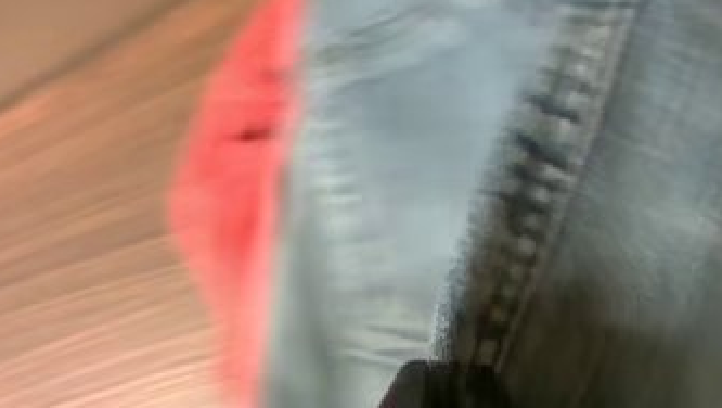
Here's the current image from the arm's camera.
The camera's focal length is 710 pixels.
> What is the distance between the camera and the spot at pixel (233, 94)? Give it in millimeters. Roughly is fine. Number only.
280
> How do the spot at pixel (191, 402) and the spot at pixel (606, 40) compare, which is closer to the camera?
spot at pixel (606, 40)
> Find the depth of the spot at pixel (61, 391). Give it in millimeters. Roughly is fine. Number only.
316
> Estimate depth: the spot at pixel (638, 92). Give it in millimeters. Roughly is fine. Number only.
190
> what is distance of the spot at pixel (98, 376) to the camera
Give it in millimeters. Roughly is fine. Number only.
307
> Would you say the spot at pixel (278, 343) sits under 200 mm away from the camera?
no
